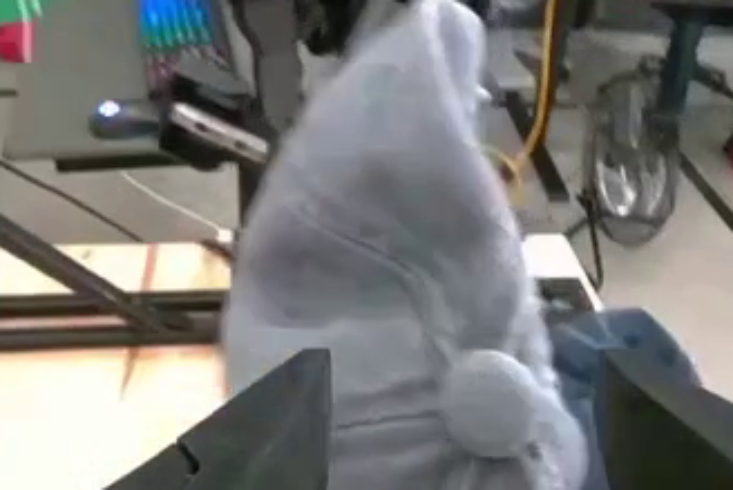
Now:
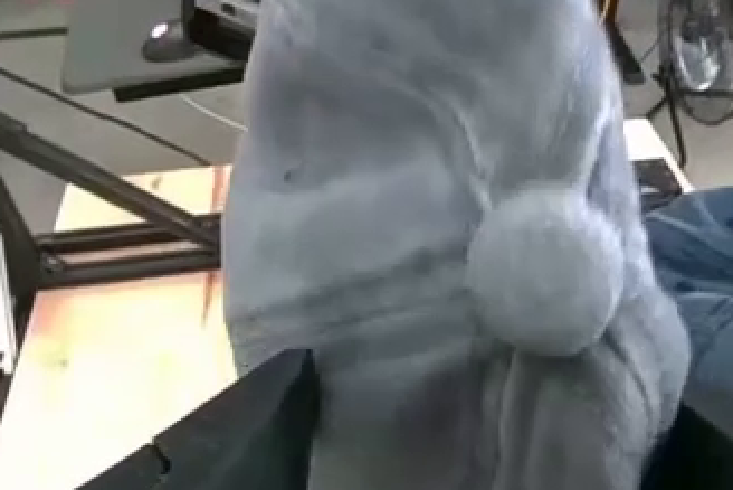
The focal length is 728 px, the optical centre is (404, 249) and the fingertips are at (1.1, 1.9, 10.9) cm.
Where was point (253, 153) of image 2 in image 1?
[254, 289]
